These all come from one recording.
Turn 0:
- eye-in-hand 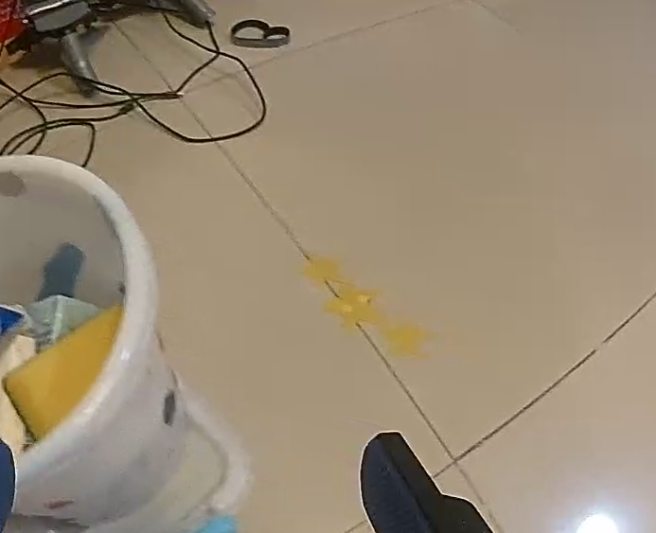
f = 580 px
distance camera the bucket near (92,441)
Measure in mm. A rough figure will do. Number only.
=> 211
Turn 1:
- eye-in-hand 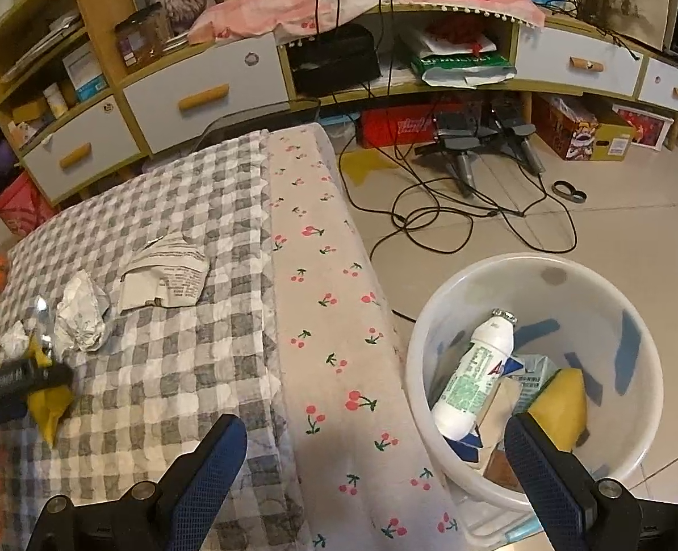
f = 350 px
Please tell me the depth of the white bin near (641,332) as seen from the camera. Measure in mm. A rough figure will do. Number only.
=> 180
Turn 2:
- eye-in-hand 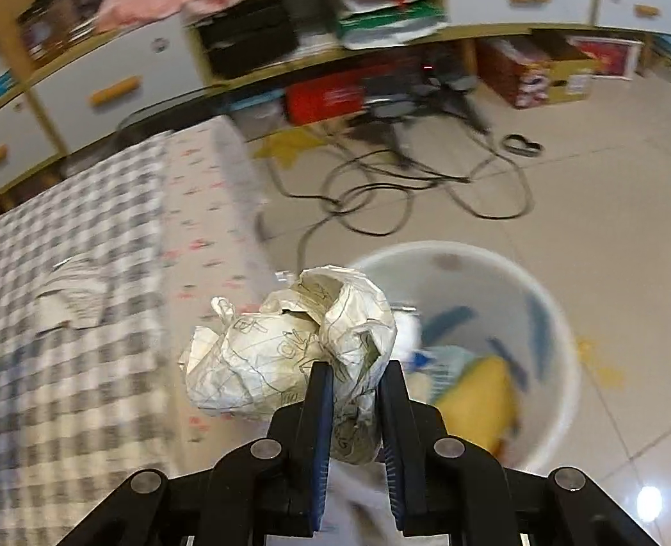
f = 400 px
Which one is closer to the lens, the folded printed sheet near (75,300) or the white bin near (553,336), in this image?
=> white bin
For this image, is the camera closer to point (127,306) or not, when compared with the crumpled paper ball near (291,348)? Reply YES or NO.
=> NO
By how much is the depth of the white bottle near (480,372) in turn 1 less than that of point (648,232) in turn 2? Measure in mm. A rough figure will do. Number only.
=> 348
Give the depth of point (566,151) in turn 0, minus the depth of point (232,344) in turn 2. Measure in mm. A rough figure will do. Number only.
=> 644
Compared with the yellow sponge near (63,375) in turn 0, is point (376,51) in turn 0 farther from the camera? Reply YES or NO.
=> YES
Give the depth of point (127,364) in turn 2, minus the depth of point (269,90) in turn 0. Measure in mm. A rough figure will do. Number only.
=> -538
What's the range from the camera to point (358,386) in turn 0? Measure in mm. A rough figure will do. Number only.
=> 557
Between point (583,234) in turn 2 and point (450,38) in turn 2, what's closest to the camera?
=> point (583,234) in turn 2
